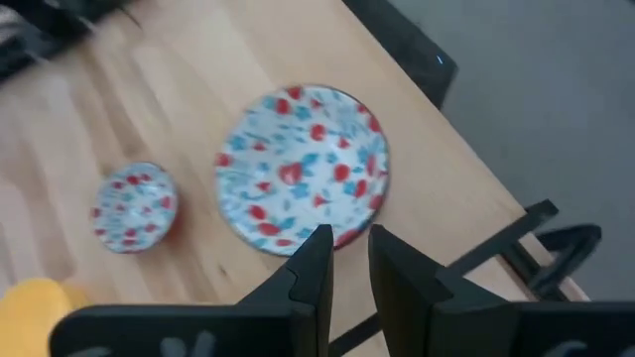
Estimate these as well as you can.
how far forward must the claw go to be level with the shelf bowl near (302, 170)
Use centimeters.
=> 15.6 centimetres.
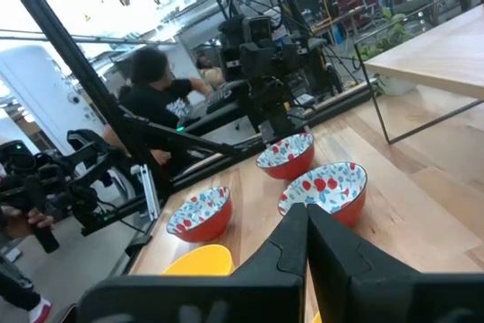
how far forward must the claw go to be level with the floral bowls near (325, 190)
Use centimeters.
=> 28.2 centimetres.
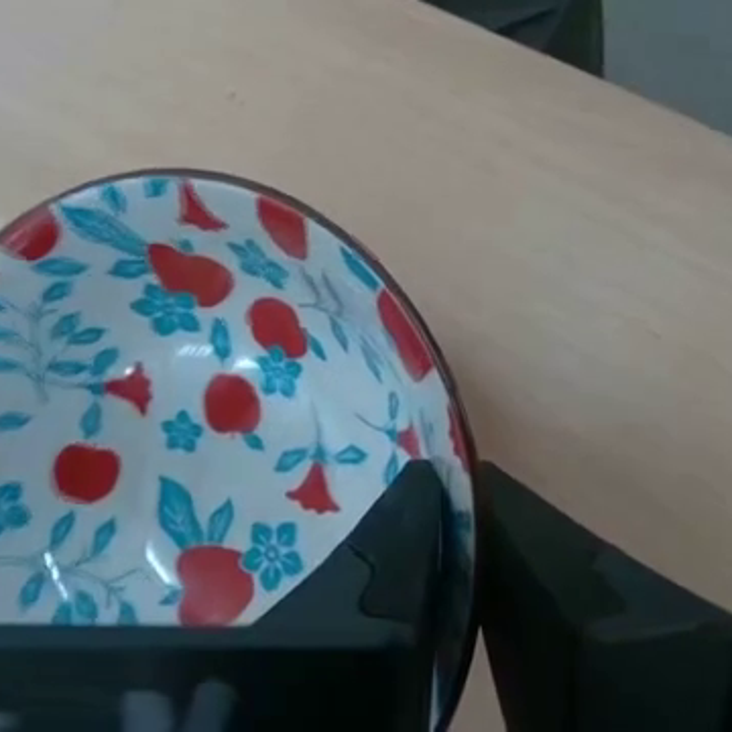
how far forward must the claw go to be level with the floral bowl near (141, 468)
Use centimeters.
=> 2.7 centimetres.
